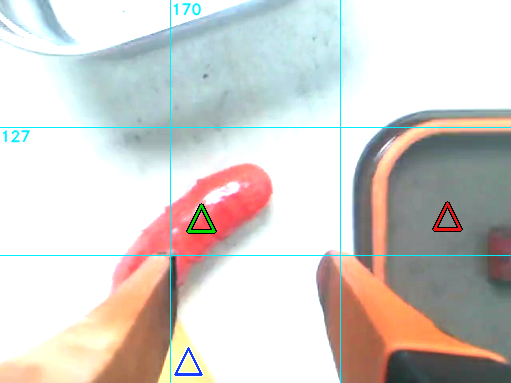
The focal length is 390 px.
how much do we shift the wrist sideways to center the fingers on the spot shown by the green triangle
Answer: Left 0.021m.
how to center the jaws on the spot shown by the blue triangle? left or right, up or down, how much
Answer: Left 0.028m, down 0.066m.
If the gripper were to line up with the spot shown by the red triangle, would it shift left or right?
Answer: Right.
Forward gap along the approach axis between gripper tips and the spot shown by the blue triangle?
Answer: Approx. 0.033m.
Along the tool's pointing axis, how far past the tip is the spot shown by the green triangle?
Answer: Approx. 0.046m.
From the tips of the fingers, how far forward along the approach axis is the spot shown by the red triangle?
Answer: Approx. 0.082m.
